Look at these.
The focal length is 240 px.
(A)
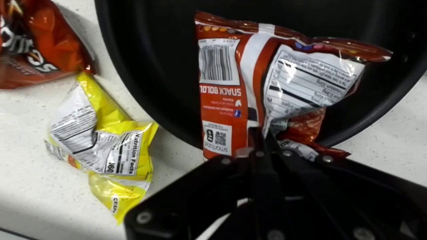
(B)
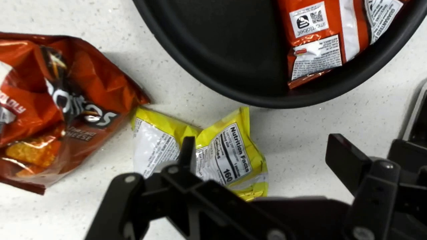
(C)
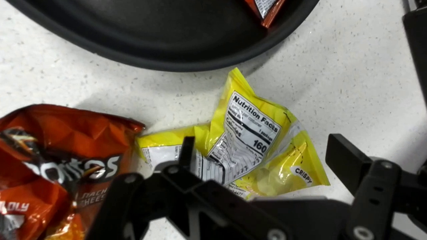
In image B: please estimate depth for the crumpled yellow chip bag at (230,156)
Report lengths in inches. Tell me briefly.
8.3 inches, roughly.
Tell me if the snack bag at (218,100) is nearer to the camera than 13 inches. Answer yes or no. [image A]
yes
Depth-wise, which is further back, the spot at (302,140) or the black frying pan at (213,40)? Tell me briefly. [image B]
The spot at (302,140), I'd say.
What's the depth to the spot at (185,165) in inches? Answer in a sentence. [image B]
I'd estimate 4.7 inches.
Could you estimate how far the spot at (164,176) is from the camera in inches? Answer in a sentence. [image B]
That's 4.2 inches.
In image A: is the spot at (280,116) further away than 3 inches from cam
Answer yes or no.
yes
